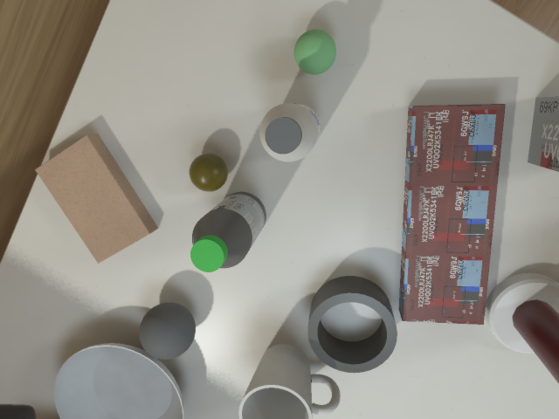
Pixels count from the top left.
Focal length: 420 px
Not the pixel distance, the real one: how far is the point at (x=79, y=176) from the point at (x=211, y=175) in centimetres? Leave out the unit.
16.5
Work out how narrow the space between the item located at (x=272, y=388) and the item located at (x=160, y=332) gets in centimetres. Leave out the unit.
8.3
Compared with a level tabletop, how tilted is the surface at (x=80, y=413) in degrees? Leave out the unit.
51
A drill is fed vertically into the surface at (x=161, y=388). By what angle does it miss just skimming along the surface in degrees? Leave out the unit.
90
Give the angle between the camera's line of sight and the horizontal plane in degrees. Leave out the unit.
74
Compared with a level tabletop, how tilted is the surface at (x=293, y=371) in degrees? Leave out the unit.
85
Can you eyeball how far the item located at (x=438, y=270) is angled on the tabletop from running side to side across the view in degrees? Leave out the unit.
89
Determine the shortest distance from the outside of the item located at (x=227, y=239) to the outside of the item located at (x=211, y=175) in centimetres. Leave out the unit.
1.3
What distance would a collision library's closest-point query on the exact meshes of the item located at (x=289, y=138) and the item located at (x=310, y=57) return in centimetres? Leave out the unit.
3.1
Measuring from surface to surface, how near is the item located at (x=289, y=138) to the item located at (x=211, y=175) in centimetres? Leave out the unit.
6.0
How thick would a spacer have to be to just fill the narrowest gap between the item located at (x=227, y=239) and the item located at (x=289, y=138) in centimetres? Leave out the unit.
6.5
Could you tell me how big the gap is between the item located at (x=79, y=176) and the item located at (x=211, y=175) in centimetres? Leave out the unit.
7.9
